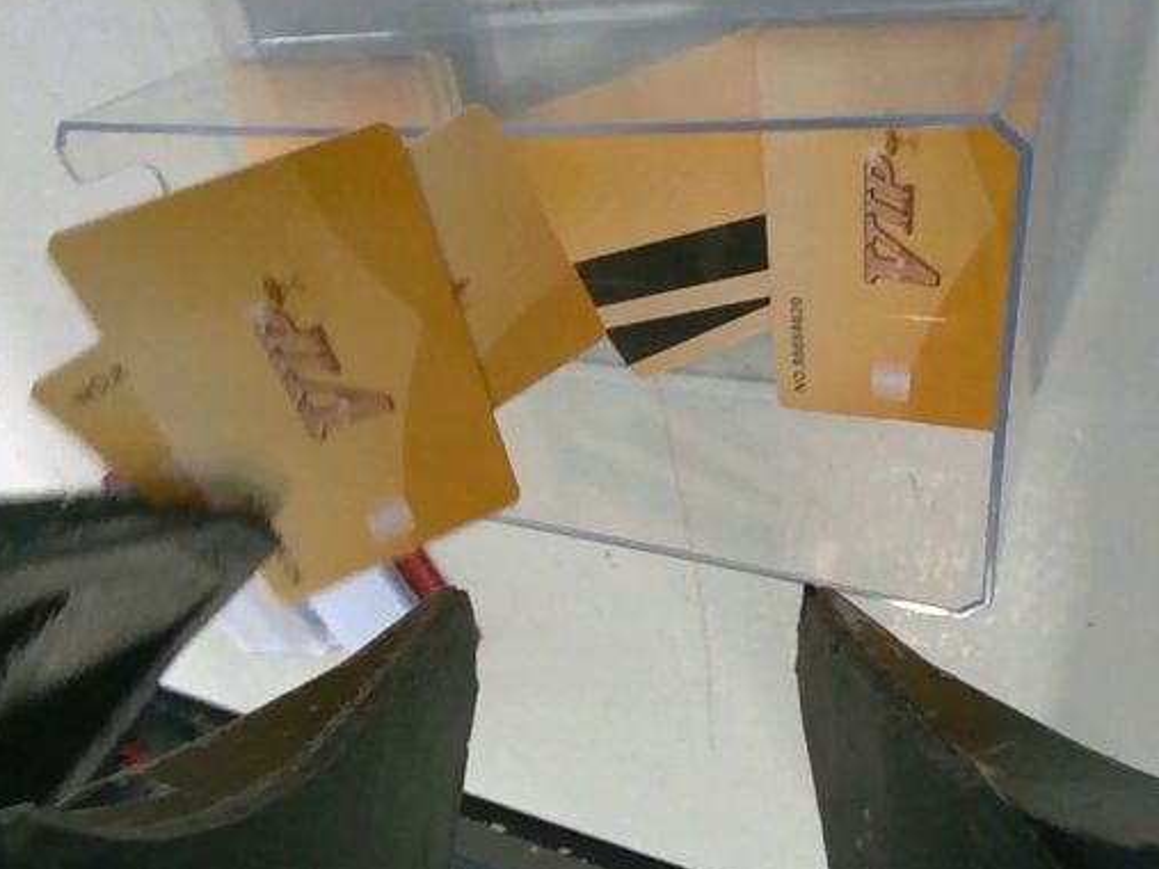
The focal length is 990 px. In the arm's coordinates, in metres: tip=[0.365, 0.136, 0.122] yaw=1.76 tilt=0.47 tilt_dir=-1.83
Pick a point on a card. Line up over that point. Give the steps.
Card: at (264, 282)
Spot straight below the gripper: (822, 310)
Offset right in the picture ≈ -0.068 m
Offset up in the picture ≈ 0.034 m
Picture right, in the arm's axes = (cos(yaw), sin(yaw)) = (cos(1.76), sin(1.76)) = (-0.188, 0.982)
Picture up, in the arm's axes = (-sin(yaw), cos(yaw)) = (-0.982, -0.188)
Move = offset right * picture right + offset up * picture up = -0.068 * (-0.188, 0.982) + 0.034 * (-0.982, -0.188) = (-0.021, -0.073) m
New position = tip + move = (0.365, 0.136) + (-0.021, -0.073) = (0.344, 0.063) m
Length of the move = sqrt((-0.021)^2 + (-0.073)^2) = 0.076 m
Lined up before moving (within 0.02 m)? 0.076 >= 0.02, so no
